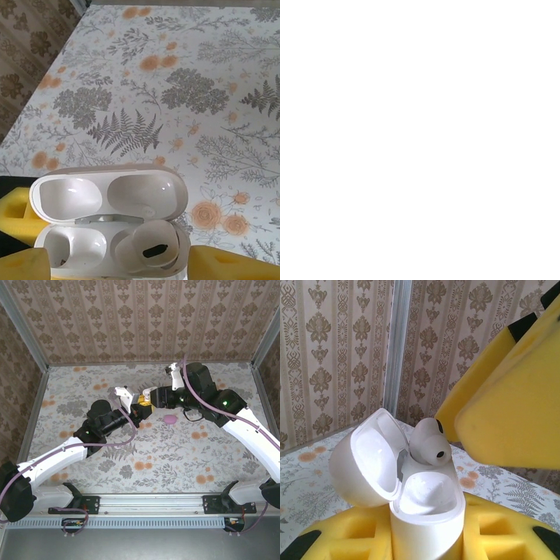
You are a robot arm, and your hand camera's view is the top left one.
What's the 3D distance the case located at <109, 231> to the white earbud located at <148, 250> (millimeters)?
Around 17 mm
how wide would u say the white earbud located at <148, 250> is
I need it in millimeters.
Around 15 mm
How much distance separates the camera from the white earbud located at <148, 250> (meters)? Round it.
Around 0.10 m
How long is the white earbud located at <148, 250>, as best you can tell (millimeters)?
Around 22 mm
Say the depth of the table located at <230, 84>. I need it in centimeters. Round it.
Around 48 cm
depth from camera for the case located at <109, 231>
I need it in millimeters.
Around 108 mm
